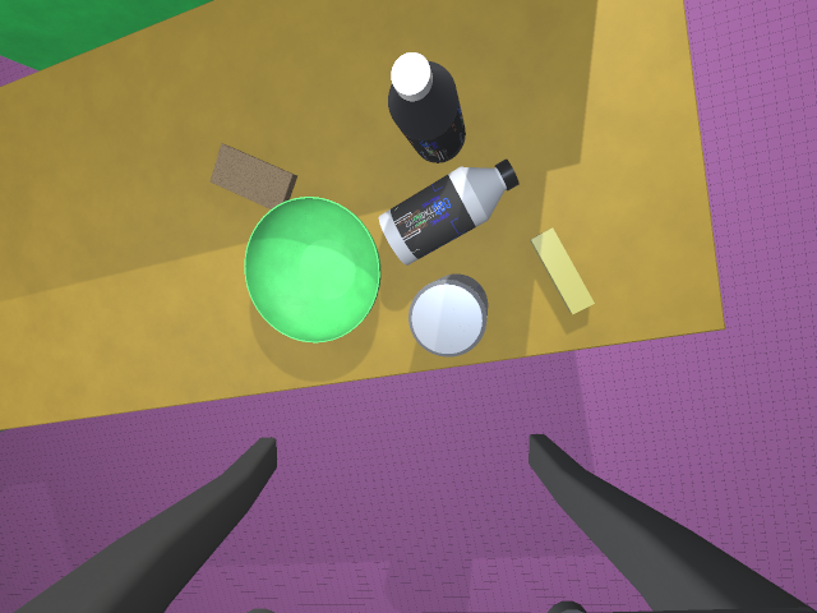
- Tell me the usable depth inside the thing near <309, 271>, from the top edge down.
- ~0.05 meters
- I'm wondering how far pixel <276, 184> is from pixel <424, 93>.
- ~0.25 meters
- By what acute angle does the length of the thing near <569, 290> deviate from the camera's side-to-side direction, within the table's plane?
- ~60°
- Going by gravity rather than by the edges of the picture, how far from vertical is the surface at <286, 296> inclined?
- ~55°
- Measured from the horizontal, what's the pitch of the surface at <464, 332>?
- ~0°
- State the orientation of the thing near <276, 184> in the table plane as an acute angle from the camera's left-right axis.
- ~23°
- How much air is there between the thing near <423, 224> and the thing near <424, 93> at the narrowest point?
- ~0.02 meters
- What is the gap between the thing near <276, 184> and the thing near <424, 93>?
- ~0.15 meters
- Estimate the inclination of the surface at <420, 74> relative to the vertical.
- ~90°
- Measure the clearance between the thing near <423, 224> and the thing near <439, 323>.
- ~0.03 meters
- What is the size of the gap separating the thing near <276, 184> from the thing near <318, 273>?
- ~0.02 meters
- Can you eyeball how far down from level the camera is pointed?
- ~76°
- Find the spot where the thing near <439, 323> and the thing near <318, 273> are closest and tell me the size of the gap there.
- ~0.05 meters
